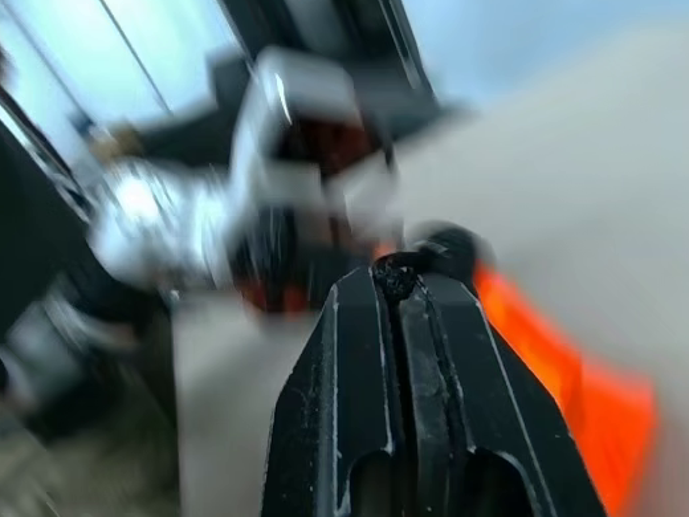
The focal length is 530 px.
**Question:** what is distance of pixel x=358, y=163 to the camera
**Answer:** 27.1 centimeters

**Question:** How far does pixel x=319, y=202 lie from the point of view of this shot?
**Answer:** 25.2 centimeters

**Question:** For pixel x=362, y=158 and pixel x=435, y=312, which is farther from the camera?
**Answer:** pixel x=362, y=158

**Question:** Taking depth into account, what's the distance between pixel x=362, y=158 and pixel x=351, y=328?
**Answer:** 20.8 centimeters

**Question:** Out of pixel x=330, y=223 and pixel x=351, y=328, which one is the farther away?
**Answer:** pixel x=330, y=223

